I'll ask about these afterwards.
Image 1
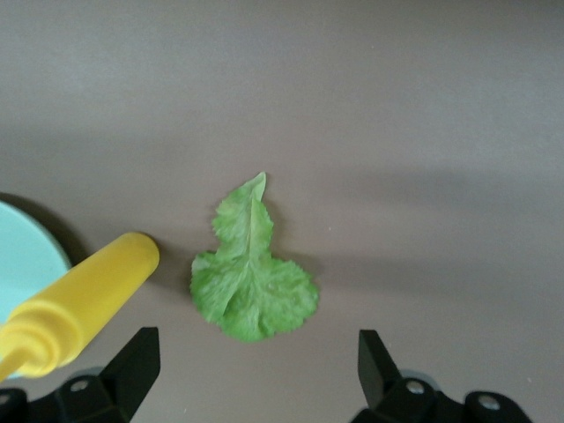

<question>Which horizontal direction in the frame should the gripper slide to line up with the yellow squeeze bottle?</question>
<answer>left</answer>
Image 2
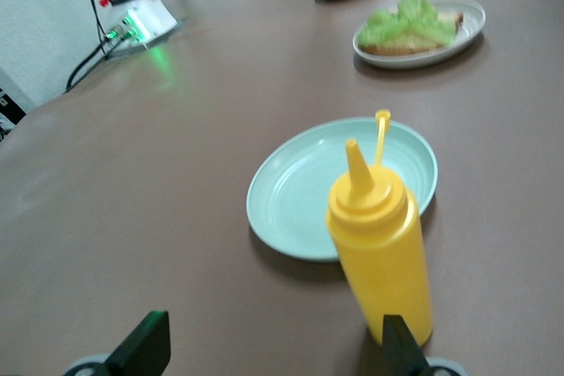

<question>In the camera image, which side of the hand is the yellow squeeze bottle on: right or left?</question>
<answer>right</answer>
